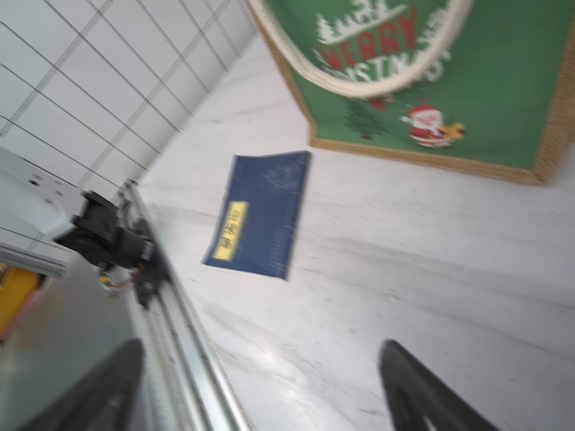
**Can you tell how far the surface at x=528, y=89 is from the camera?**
about 190 mm

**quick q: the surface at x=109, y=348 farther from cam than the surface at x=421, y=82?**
yes

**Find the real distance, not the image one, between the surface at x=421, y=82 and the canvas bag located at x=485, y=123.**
about 61 mm

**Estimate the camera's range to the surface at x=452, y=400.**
about 71 mm

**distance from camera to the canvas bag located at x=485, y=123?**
about 226 mm

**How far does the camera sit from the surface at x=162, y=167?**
about 594 mm

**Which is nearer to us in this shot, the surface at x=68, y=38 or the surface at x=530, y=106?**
the surface at x=530, y=106

